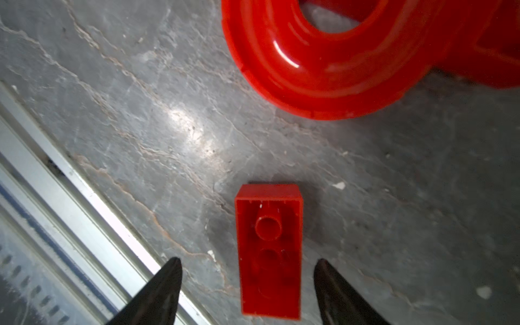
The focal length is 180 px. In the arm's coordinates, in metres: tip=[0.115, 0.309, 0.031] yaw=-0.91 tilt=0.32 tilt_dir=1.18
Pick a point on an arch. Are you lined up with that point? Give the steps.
Arch: pixel (324, 70)
Where the gripper would land: (248, 263)
Gap right in the picture ≈ 0.032 m
Gap up in the picture ≈ 0.089 m
Picture right, in the arm's axes = (cos(yaw), sin(yaw)) = (cos(-0.91), sin(-0.91)) = (0.614, -0.790)
Picture up, in the arm's axes = (-sin(yaw), cos(yaw)) = (0.790, 0.614)
Move = gap right × picture right + gap up × picture up = 0.032 × (0.614, -0.790) + 0.089 × (0.790, 0.614) = (0.090, 0.029) m
Target = tip + move = (0.115, 0.309) + (0.090, 0.029) = (0.205, 0.338) m
Length of the move = √(0.090² + 0.029²) = 0.095 m
Lined up (within 0.02 m)? 0.095 ≥ 0.02, so no
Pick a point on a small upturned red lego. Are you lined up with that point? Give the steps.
Small upturned red lego: pixel (269, 250)
Where the gripper would land: (248, 263)
Gap right in the picture ≈ 0.011 m
Gap up in the picture ≈ 0.006 m
Picture right, in the arm's axes = (cos(yaw), sin(yaw)) = (cos(-0.91), sin(-0.91)) = (0.614, -0.790)
Picture up, in the arm's axes = (-sin(yaw), cos(yaw)) = (0.790, 0.614)
Move = gap right × picture right + gap up × picture up = 0.011 × (0.614, -0.790) + 0.006 × (0.790, 0.614) = (0.011, -0.005) m
Target = tip + move = (0.115, 0.309) + (0.011, -0.005) = (0.126, 0.304) m
Length of the move = √(0.011² + (-0.005)²) = 0.012 m
Lined up (within 0.02 m)? 0.012 < 0.02, so yes
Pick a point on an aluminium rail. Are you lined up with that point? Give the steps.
Aluminium rail: pixel (70, 197)
Where the gripper would land: (248, 263)
Gap right in the picture ≈ -0.134 m
Gap up in the picture ≈ 0.020 m
Picture right, in the arm's axes = (cos(yaw), sin(yaw)) = (cos(-0.91), sin(-0.91)) = (0.614, -0.790)
Picture up, in the arm's axes = (-sin(yaw), cos(yaw)) = (0.790, 0.614)
Move = gap right × picture right + gap up × picture up = -0.134 × (0.614, -0.790) + 0.020 × (0.790, 0.614) = (-0.066, 0.118) m
Target = tip + move = (0.115, 0.309) + (-0.066, 0.118) = (0.049, 0.427) m
Length of the move = √((-0.066)² + 0.118²) = 0.135 m
Lined up (within 0.02 m)? 0.135 ≥ 0.02, so no
